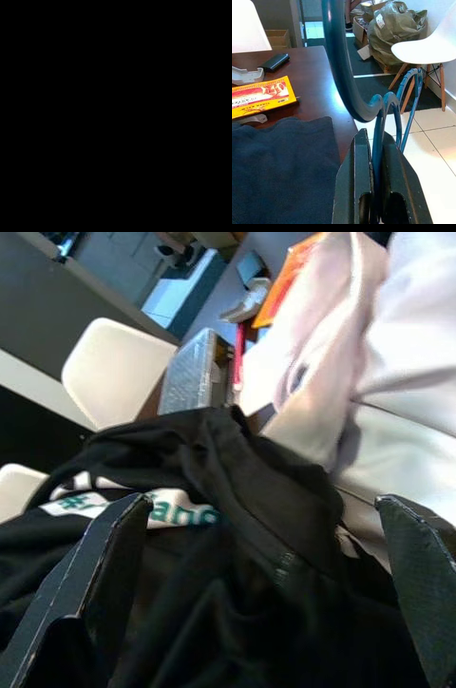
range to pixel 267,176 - 225 mm
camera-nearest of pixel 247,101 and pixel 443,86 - pixel 247,101
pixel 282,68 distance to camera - 495 mm
